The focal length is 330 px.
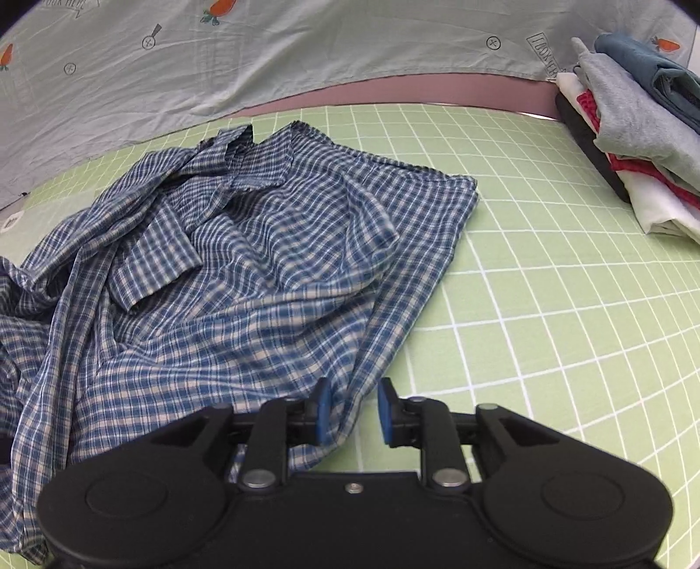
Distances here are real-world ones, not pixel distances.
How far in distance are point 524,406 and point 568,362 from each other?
2.18 inches

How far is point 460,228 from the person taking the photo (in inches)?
10.51

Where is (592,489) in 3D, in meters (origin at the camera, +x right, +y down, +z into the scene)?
(0.045, 0.035, 0.042)

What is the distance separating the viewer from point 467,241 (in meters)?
0.268

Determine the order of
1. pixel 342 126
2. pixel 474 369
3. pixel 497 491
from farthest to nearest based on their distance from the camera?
1. pixel 342 126
2. pixel 474 369
3. pixel 497 491

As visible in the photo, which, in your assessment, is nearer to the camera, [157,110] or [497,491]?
[497,491]

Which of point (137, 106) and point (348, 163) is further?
point (137, 106)

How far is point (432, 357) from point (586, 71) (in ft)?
1.501

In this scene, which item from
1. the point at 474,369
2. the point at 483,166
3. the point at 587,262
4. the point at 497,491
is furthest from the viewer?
the point at 483,166

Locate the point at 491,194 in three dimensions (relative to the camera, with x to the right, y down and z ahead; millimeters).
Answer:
(141, -115, 309)

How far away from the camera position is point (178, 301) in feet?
0.737

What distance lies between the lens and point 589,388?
189 millimetres

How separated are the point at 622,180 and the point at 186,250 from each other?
1.780 ft

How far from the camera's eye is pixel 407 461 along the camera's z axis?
0.169 metres

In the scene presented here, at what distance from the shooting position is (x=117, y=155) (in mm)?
398

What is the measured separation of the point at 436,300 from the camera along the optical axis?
23.3 centimetres

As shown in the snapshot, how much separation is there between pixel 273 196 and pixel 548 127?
494mm

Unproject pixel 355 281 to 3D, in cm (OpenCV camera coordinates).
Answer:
(-0.1, -1.4, 20.2)

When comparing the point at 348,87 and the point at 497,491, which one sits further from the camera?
the point at 348,87

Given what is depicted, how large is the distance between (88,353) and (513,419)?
11.02 inches

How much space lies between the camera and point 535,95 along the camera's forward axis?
0.443 metres

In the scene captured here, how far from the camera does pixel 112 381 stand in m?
0.172

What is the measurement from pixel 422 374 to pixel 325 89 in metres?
0.435
